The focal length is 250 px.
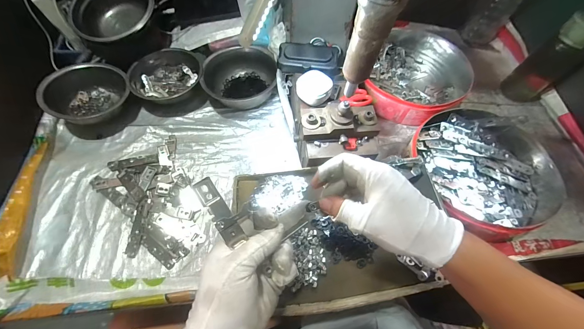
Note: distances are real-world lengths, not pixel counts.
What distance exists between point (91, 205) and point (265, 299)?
0.376 m

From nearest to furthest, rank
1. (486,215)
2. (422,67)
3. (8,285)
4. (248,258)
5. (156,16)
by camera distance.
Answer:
(248,258)
(8,285)
(486,215)
(156,16)
(422,67)

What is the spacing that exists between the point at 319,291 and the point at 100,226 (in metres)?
0.372

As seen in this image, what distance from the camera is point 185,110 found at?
20.97 inches

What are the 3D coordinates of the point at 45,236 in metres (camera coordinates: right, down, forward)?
(-0.398, 0.115, 0.405)

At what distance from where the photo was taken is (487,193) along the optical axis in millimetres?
468

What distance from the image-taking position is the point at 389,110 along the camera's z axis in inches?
20.97

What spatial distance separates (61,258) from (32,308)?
69 mm

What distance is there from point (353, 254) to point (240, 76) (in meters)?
0.454

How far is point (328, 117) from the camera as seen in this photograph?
38.7 centimetres

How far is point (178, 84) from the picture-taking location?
21.31 inches

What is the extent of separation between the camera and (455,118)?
0.498 metres

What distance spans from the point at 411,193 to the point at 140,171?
0.452 meters

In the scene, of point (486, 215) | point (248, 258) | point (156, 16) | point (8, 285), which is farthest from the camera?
point (156, 16)

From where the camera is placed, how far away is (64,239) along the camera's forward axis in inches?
15.97

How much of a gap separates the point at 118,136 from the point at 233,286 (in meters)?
0.447

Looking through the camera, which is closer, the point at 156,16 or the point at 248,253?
the point at 248,253

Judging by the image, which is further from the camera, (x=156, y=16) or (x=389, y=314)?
(x=156, y=16)

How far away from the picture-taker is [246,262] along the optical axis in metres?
0.215

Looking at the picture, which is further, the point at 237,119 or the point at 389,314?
the point at 237,119

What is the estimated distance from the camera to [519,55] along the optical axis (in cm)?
62.3

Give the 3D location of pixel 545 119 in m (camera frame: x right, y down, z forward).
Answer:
(0.581, -0.103, 0.575)

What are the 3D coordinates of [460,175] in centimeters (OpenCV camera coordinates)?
(31.9, 2.1, 47.5)
